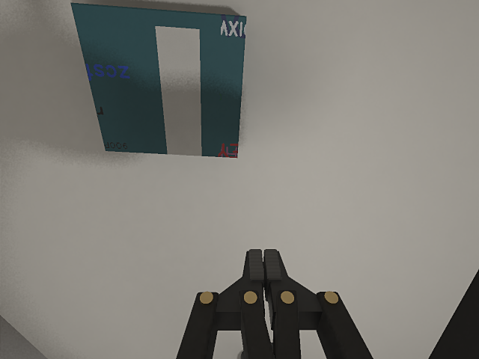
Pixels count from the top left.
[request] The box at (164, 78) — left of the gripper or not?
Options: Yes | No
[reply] Yes
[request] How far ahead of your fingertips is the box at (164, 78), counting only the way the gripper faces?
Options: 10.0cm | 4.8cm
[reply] 10.0cm
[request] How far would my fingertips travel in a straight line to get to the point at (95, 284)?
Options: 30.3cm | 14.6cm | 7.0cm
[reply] 30.3cm
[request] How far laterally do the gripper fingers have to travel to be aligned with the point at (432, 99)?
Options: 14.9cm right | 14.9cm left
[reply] 14.9cm right
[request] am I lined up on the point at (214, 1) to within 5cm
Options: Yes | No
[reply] No
